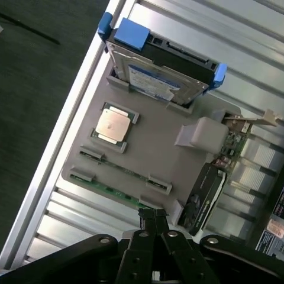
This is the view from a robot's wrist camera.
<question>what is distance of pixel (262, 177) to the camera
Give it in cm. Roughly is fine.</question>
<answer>about 37 centimetres</answer>
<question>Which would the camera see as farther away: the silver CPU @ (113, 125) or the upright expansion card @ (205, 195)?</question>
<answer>the silver CPU</answer>
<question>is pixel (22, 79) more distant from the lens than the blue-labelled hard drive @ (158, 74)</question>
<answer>yep</answer>
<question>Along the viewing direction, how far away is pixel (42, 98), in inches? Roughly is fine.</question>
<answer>about 47 inches</answer>
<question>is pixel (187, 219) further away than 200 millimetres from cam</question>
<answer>yep</answer>
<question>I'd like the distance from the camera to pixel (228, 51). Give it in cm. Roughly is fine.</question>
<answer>about 36 centimetres</answer>
